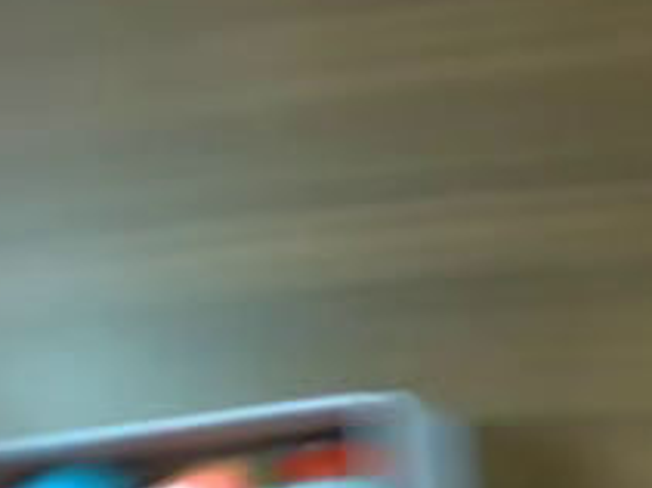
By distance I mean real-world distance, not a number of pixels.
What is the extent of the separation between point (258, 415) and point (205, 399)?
0.100 m

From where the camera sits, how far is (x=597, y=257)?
394 mm

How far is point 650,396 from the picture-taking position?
0.372m

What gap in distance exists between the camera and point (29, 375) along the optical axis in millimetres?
469

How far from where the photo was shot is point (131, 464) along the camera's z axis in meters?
0.403

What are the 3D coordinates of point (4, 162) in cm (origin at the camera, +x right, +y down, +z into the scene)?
(-14.8, -3.8, 50.5)

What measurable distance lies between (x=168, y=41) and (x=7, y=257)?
0.125 metres

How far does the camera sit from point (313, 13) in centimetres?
47.0

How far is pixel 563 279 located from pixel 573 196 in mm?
35

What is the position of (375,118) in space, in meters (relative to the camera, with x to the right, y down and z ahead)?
(0.024, -0.055, 0.445)

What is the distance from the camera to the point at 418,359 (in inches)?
16.07

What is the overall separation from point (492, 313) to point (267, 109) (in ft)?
0.467

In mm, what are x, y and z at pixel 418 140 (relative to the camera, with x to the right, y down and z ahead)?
(42, -44, 435)

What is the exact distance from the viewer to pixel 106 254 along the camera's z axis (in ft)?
1.549

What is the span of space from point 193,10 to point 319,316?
16.5 cm

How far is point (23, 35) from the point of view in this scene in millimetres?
522

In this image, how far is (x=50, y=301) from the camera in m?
0.476
